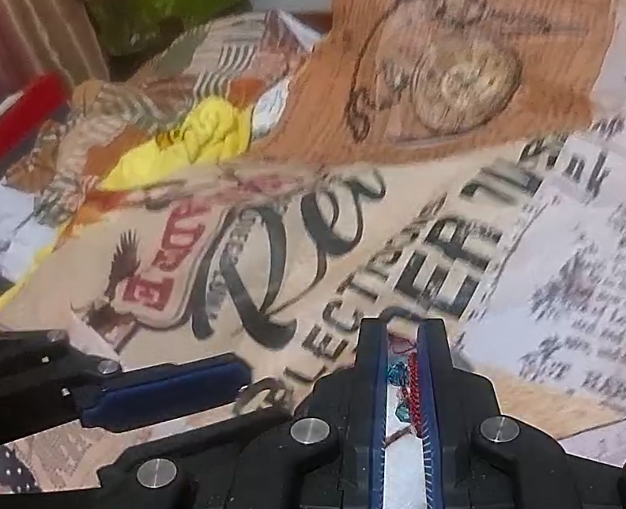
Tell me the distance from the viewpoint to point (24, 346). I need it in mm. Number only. 149
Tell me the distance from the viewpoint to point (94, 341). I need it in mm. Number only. 296
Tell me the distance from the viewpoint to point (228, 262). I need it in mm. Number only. 329
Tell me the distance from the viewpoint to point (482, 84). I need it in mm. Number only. 493
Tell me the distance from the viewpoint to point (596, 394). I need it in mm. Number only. 195
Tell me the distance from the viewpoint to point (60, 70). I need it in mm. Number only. 1597
